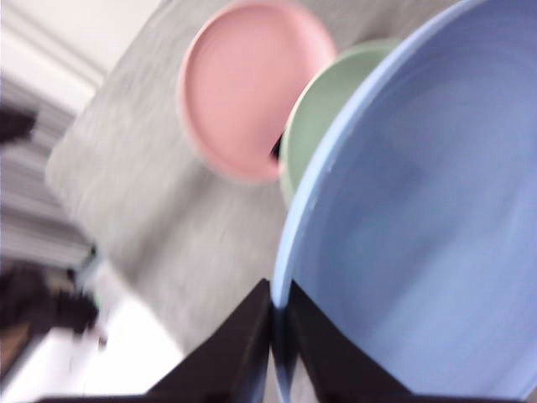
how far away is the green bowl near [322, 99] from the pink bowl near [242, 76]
~160 millimeters
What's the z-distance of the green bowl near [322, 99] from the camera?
~329 millimeters
